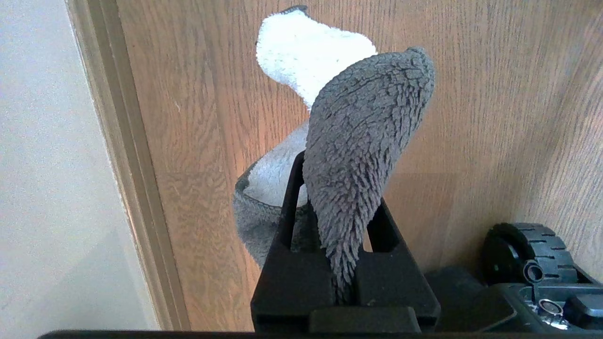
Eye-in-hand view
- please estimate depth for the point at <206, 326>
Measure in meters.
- around 0.644 m
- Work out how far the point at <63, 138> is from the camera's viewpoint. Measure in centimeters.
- around 33.1 cm
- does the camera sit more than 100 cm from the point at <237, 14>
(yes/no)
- no
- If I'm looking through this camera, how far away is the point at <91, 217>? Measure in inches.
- around 14.9 in
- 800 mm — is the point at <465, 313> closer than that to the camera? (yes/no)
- yes
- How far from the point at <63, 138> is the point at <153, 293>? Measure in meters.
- around 0.299 m
